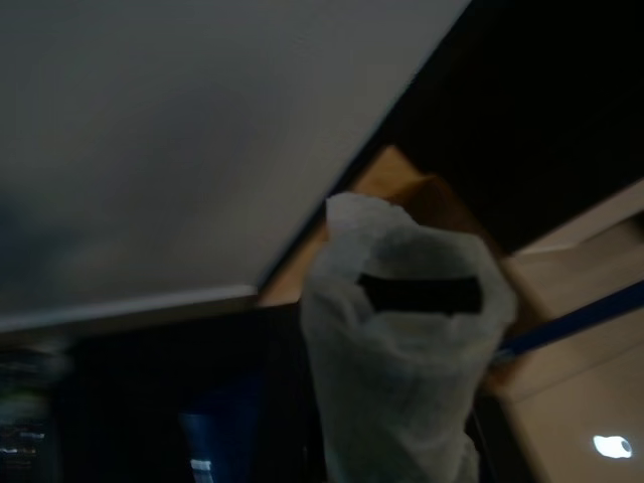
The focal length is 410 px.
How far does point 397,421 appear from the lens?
5.7 centimetres

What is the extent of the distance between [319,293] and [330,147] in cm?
37.2

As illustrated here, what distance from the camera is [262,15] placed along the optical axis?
266mm

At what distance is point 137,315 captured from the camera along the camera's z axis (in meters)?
0.569

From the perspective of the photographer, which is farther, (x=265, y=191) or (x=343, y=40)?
(x=265, y=191)

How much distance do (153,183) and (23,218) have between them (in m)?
0.109

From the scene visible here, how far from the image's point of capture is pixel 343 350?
0.055 m

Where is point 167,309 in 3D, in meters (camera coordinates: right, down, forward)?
(-0.228, 0.101, 0.587)

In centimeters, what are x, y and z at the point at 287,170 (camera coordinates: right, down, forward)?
(-4.0, -7.0, 42.1)

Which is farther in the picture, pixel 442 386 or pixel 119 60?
pixel 119 60

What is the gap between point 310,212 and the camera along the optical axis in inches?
20.30

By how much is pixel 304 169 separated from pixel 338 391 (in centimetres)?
38.5

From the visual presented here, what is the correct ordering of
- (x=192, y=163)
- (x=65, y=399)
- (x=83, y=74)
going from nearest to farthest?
(x=83, y=74), (x=192, y=163), (x=65, y=399)

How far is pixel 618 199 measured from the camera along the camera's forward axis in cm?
96.8

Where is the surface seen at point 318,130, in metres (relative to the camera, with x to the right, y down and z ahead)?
(-0.007, -0.102, 0.386)

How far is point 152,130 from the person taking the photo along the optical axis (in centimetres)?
31.5

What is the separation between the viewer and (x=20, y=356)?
0.512 m

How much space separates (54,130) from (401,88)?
281 mm

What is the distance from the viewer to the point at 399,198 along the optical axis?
106.4 cm

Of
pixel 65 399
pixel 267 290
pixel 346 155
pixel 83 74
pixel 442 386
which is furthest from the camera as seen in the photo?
pixel 267 290

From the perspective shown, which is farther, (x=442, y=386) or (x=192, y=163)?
(x=192, y=163)

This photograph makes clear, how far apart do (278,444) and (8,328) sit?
56.3cm

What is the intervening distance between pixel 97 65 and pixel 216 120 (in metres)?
0.094
